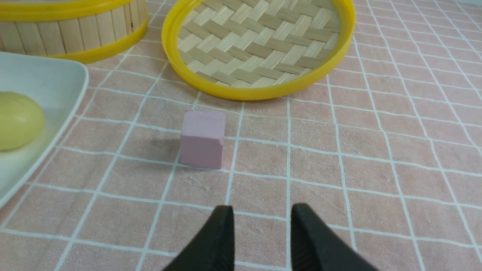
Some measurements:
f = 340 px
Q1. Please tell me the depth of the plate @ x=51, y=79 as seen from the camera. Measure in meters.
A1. 0.333 m

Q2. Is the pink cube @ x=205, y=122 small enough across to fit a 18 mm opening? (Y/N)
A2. N

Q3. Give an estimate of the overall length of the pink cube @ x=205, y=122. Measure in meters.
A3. 0.047 m

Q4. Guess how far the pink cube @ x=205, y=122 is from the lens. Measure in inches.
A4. 10.9 in

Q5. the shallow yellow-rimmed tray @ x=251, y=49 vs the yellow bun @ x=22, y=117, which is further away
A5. The shallow yellow-rimmed tray

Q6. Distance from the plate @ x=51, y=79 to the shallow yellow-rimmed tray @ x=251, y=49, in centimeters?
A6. 21.8 cm

